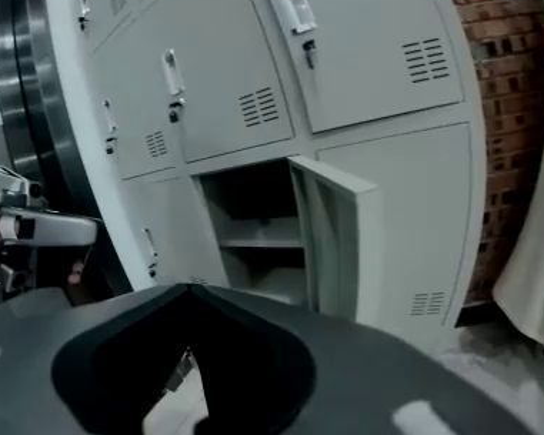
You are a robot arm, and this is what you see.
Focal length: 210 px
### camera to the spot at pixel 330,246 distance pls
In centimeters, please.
31.2 cm.

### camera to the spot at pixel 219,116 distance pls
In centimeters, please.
40.3 cm.

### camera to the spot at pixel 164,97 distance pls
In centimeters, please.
41.5 cm.

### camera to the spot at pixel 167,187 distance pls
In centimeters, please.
52.7 cm.

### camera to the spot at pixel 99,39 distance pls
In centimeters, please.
37.2 cm.

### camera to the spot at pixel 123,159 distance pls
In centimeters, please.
54.0 cm.

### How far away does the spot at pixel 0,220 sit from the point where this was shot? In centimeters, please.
10.2 cm.

